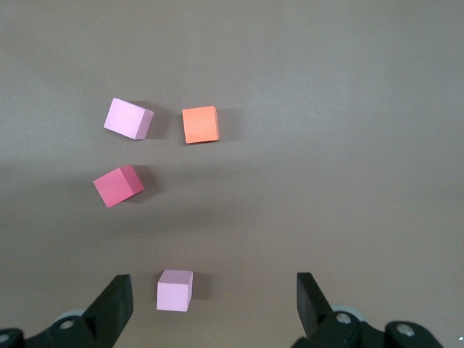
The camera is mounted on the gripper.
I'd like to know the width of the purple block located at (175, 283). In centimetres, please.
7.0 cm.
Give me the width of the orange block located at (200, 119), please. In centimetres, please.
6.0 cm.
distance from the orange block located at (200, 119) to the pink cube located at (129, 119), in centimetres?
13.3 cm.
